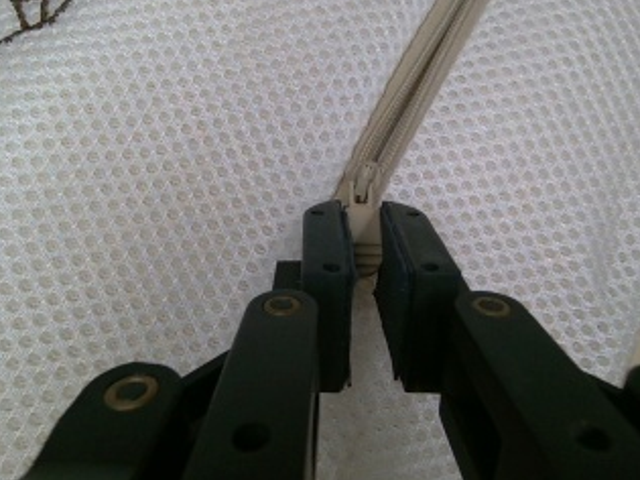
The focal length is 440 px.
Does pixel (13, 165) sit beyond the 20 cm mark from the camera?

no

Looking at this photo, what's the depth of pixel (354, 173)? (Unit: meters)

approx. 0.114 m

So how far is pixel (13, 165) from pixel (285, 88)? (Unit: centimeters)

approx. 7.7 cm

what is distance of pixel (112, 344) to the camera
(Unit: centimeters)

approx. 11.5 cm

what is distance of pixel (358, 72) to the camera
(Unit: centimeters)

approx. 12.6 cm

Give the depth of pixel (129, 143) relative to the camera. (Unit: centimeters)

approx. 12.2 cm

